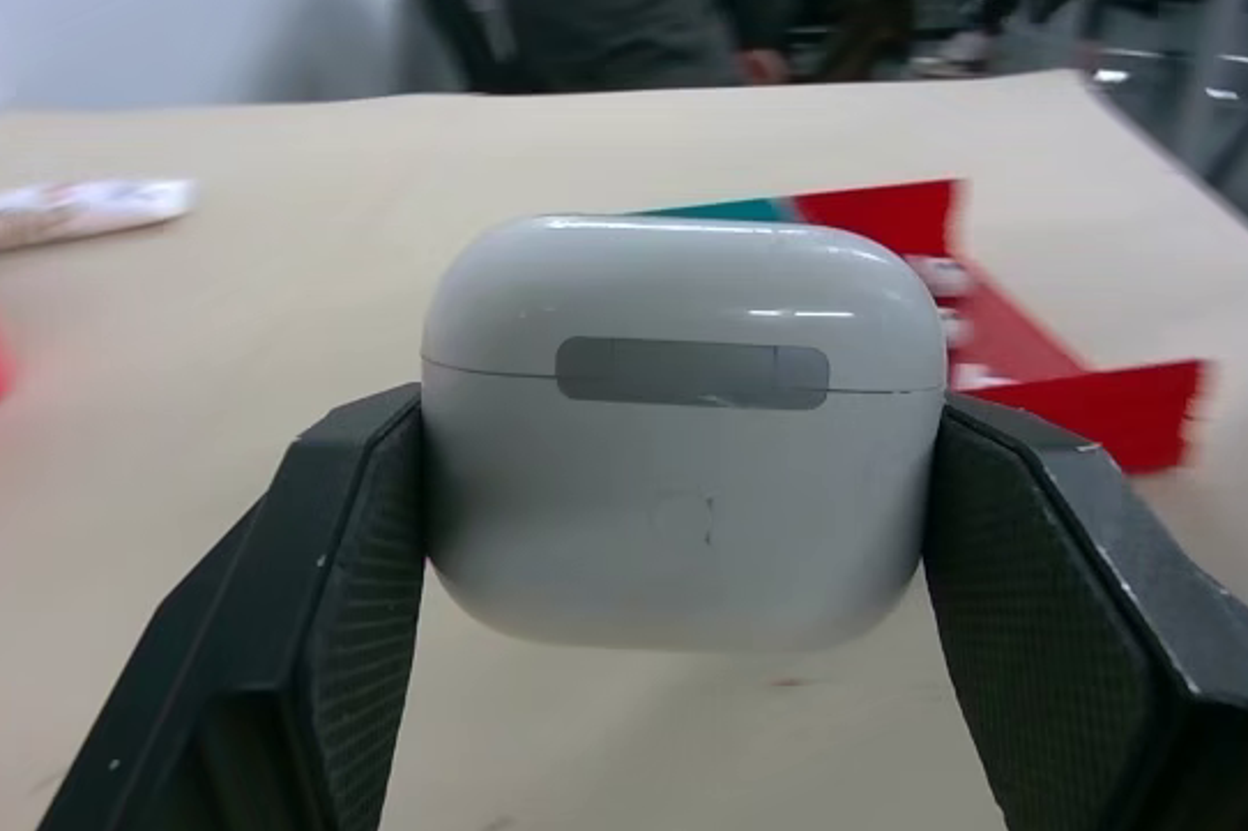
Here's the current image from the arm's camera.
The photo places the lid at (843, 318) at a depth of 0.08 metres.
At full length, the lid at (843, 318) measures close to 0.05 metres.
